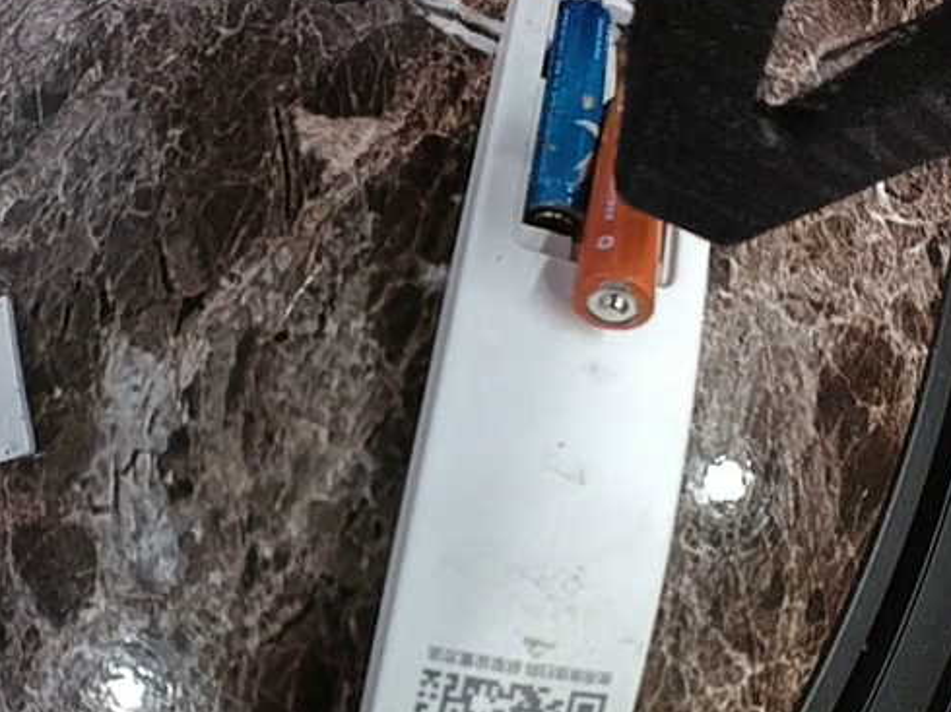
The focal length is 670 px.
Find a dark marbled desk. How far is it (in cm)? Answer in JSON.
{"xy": [117, 361], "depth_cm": 9.7}
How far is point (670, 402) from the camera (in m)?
0.09
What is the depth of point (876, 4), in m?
0.12
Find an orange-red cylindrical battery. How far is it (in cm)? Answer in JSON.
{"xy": [618, 264], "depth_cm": 7.4}
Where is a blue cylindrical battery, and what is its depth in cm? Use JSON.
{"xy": [571, 109], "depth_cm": 8.7}
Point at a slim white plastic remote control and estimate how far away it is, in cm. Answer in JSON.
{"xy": [542, 478], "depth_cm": 8.2}
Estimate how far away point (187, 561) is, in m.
0.10
